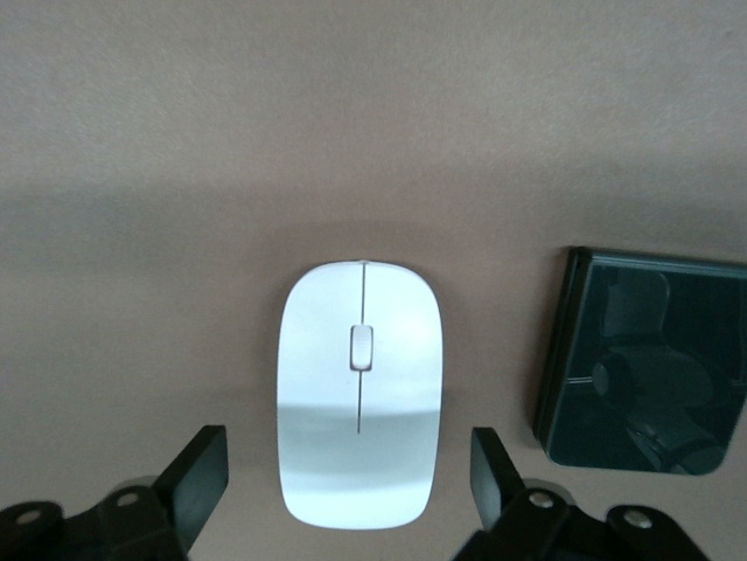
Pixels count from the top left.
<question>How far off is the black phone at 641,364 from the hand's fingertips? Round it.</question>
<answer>11 cm in a straight line.</answer>
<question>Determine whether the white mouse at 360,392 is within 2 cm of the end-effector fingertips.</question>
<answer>no</answer>
